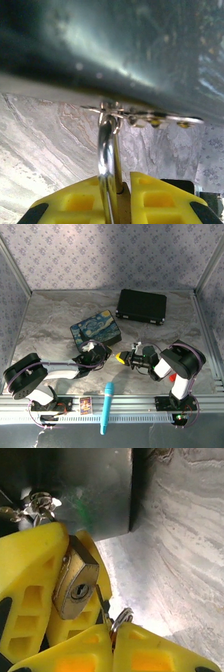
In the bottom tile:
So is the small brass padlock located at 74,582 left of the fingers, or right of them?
left
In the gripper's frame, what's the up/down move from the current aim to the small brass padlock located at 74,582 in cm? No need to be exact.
1 cm up
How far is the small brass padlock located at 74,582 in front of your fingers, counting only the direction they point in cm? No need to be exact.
2 cm
